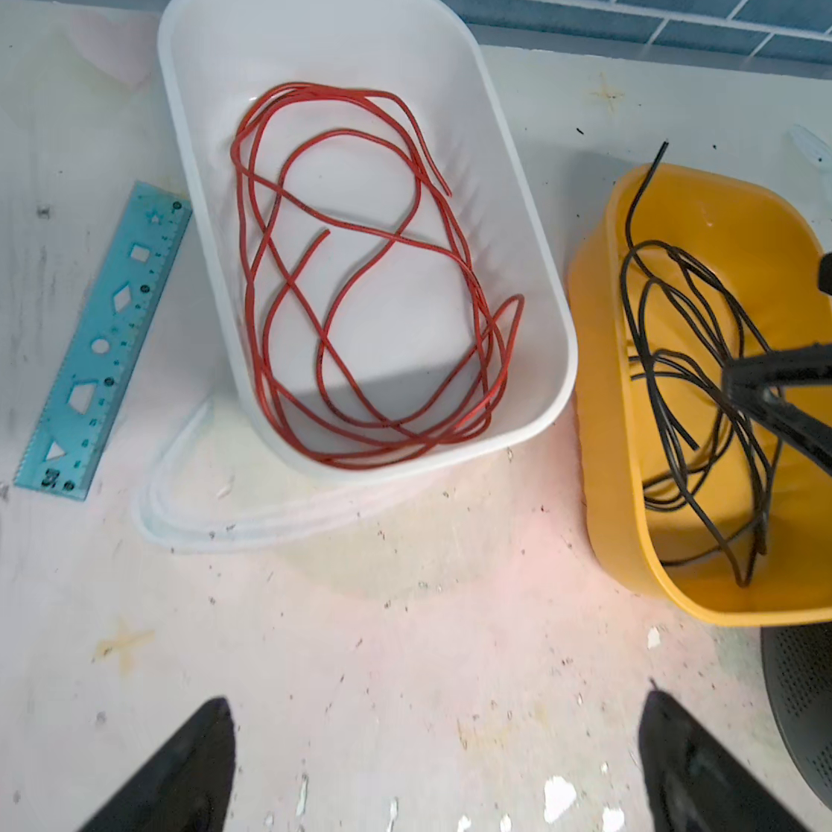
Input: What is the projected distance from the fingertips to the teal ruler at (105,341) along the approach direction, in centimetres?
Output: 18.7cm
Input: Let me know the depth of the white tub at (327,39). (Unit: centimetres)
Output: 30.4cm
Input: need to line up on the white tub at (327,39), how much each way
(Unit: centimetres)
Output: left 6.0cm and up 14.7cm
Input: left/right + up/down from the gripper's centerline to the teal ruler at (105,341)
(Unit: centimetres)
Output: left 16.4cm and up 1.0cm
